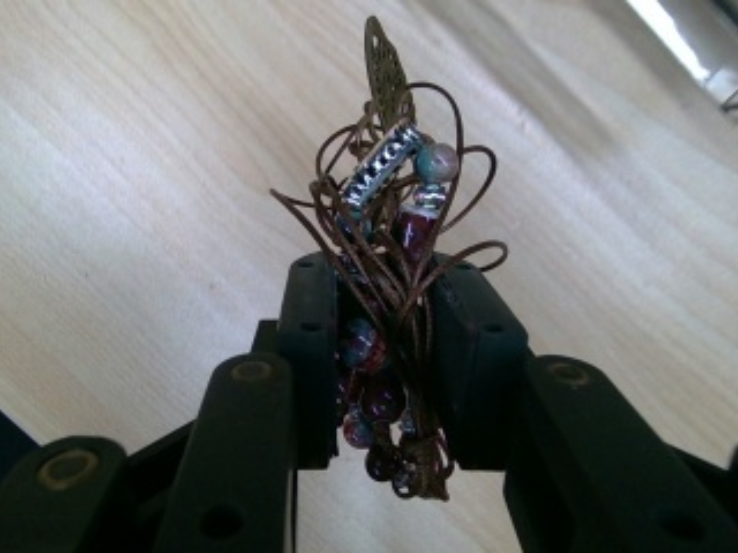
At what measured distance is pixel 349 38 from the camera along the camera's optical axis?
0.177 metres

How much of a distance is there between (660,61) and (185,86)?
0.557 feet

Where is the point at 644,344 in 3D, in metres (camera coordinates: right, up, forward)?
(0.104, -0.026, 0.196)

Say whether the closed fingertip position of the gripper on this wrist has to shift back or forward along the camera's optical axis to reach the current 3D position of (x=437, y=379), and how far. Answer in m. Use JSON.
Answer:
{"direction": "back", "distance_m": 0.027}

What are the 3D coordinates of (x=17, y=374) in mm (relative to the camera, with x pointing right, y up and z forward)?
(-136, -38, 184)

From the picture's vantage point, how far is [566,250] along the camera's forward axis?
0.191 metres

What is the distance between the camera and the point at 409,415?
90 millimetres

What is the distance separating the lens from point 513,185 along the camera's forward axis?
0.187 m

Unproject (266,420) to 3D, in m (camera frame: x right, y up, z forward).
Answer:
(-0.012, -0.017, 0.060)

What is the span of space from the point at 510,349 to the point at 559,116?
140 millimetres

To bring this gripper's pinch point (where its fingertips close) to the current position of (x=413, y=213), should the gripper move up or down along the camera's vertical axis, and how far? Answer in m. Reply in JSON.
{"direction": "up", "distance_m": 0.017}

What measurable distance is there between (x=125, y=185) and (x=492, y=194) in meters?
0.135

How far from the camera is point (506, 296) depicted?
0.191 m

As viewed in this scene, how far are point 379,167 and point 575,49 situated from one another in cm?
13.3

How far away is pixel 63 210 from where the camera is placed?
17.9 cm

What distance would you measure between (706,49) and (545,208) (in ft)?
0.255

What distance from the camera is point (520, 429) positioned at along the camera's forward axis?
0.238 ft

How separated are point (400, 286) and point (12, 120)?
0.173m

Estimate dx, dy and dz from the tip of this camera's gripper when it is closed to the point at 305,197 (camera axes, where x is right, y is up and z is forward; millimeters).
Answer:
(-25, 36, 70)

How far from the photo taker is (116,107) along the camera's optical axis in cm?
17.6

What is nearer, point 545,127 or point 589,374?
point 589,374

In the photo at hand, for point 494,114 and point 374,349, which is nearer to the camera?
point 374,349

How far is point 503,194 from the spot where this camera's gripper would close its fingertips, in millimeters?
95

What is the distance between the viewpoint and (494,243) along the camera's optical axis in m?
0.185

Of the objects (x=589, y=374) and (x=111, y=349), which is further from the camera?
(x=111, y=349)
